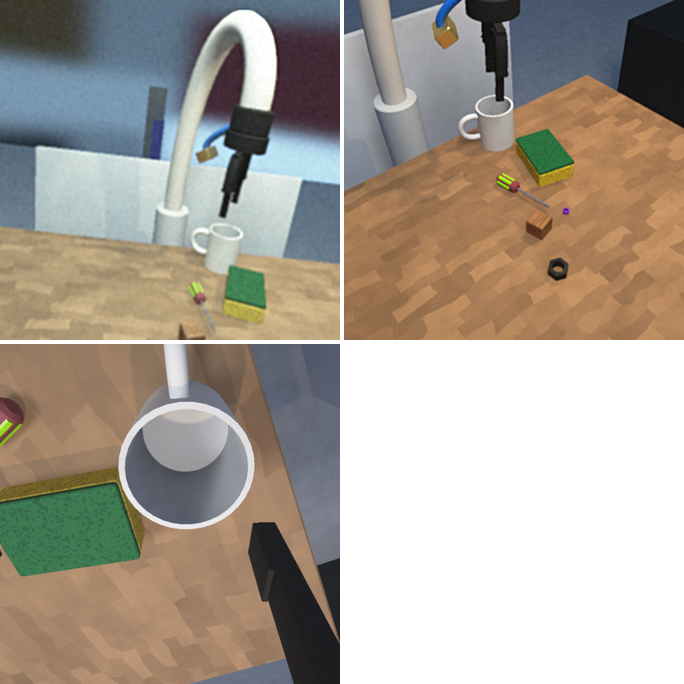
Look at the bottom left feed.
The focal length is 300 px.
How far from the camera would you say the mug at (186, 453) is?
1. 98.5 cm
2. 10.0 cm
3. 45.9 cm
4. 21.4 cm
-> 4
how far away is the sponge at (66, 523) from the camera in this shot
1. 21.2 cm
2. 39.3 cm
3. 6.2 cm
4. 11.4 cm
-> 1
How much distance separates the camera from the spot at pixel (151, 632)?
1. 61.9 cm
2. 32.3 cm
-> 2
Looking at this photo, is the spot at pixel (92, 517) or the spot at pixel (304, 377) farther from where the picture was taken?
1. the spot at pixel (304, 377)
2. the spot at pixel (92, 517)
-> 1
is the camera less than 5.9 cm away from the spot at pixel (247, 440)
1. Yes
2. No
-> 2
